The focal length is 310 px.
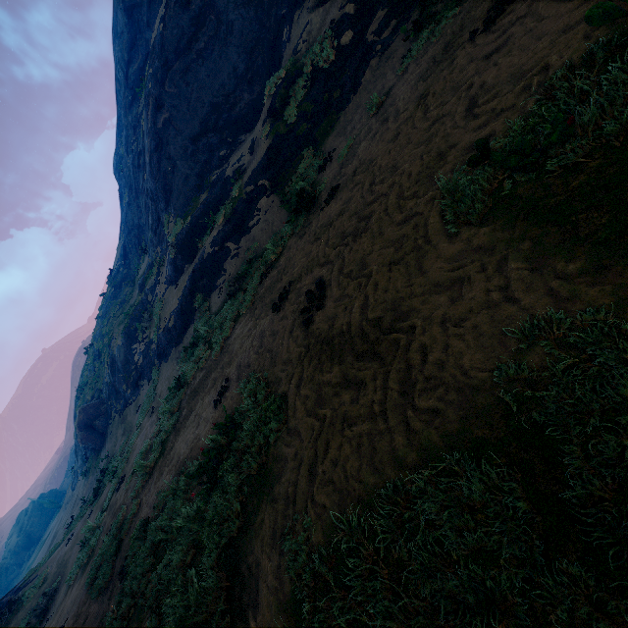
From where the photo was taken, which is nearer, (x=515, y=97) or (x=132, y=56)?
(x=515, y=97)

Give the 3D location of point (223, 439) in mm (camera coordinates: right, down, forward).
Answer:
(-1554, 2142, 5375)

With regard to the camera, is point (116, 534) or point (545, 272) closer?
point (545, 272)

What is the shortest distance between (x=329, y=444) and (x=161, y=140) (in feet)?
73.6

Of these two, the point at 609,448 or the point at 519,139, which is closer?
the point at 609,448

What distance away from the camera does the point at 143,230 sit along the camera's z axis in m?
29.7

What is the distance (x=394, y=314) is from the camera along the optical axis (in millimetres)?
3410

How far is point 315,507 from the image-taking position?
2.96 m

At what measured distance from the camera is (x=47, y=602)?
1262 centimetres

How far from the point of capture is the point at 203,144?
1755 centimetres

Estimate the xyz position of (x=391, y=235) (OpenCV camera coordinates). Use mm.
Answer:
(1047, -1061, 4270)

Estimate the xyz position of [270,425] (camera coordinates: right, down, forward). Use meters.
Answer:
(-0.60, 1.53, 4.30)

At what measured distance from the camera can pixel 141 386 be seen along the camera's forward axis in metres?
21.0

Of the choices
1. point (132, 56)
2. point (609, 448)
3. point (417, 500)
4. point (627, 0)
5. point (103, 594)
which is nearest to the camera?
point (609, 448)

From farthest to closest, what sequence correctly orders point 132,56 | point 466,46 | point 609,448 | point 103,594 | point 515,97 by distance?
point 132,56
point 103,594
point 466,46
point 515,97
point 609,448

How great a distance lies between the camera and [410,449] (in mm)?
2404

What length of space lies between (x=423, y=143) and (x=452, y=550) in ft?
16.9

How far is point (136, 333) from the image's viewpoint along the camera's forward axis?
75.6ft

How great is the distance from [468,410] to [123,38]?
134ft

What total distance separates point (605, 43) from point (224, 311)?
425 inches

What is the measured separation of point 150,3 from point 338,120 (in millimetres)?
27765

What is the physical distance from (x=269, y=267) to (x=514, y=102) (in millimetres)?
7091

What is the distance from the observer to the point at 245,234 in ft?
42.6
